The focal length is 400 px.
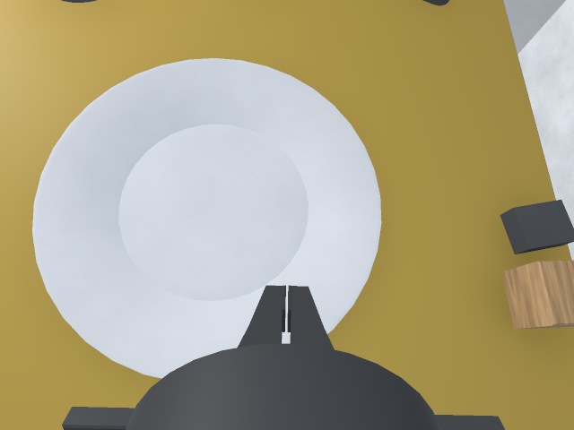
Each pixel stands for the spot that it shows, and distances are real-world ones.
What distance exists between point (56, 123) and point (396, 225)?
0.883ft

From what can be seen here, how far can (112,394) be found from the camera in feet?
0.823

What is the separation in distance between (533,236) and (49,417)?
0.340m

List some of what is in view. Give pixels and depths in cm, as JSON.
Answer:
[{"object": "block", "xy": [541, 294], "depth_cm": 25.5}, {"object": "plate", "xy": [202, 210], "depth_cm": 28.9}]

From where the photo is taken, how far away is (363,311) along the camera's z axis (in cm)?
27.9

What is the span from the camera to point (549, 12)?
1601mm

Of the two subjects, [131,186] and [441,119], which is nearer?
[131,186]

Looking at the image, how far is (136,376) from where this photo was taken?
0.255 m

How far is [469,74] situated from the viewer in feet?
1.153

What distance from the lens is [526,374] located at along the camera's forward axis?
274 mm

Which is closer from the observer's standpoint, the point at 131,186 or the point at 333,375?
the point at 333,375

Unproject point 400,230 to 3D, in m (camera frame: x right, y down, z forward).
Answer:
(0.084, 0.012, 0.300)

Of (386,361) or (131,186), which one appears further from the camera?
(131,186)

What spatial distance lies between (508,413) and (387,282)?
0.371 feet

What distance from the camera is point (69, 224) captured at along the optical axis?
0.269 metres

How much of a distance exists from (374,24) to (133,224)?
0.269m

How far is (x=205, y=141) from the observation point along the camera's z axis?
1.007 feet

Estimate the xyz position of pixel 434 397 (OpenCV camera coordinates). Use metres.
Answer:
(0.097, 0.120, 0.265)
